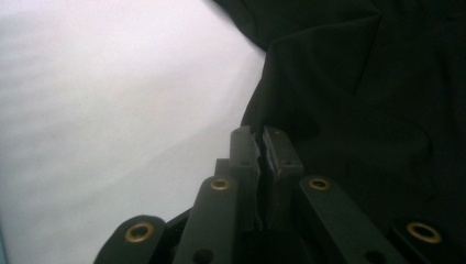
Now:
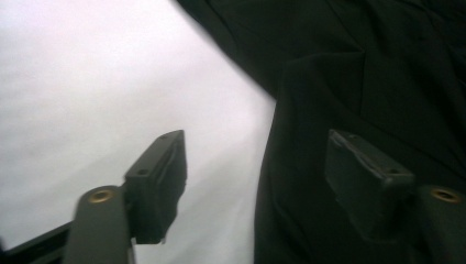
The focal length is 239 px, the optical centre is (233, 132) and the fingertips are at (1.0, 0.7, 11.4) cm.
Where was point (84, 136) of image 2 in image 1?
[103, 119]
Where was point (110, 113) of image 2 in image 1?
[128, 96]
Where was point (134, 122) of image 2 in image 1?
[153, 105]
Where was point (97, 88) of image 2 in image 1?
[114, 71]
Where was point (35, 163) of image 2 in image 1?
[58, 145]
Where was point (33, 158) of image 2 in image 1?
[55, 141]
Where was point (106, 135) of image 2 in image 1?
[125, 118]
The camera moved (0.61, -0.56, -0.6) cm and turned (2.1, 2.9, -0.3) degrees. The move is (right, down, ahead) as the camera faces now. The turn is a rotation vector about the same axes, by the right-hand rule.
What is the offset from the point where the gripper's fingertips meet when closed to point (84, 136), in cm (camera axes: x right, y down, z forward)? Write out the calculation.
Same point in image 1: (103, 119)
Lens distortion: small
Corrected for the turn = (103, 119) rotated by (-2.1, -2.9, 0.3) degrees = (87, 127)
Disparity in y = 127 - 136 = -9 px, too small to triangulate
Depth by eye ≈ 14.2 cm
Right of the camera = (x - centre x) * depth / focal length = (84 - 233) * 14.2 / 239 = -8.9 cm
Down from the camera = (y - centre y) * depth / focal length = (136 - 132) * 14.2 / 239 = 0.2 cm
Offset = (right, down, depth) - fingertips = (-8.9, 0.2, 14.2) - (1.0, 0.7, 11.4) = (-9.9, -0.5, 2.8) cm
Between the fingers? no
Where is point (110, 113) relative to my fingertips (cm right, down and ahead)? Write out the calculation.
Same point in image 1: (128, 96)
Lens distortion: small
Corrected for the turn = (128, 96) rotated by (-2.1, -2.9, 0.3) degrees = (114, 104)
Disparity in y = 104 - 113 = -9 px, too small to triangulate
Depth by eye ≈ 15.2 cm
Right of the camera = (x - centre x) * depth / focal length = (110 - 233) * 15.2 / 239 = -7.8 cm
Down from the camera = (y - centre y) * depth / focal length = (113 - 132) * 15.2 / 239 = -1.2 cm
Offset = (right, down, depth) - fingertips = (-7.8, -1.2, 15.2) - (1.0, 0.7, 11.4) = (-8.8, -1.9, 3.8) cm
Between the fingers? no
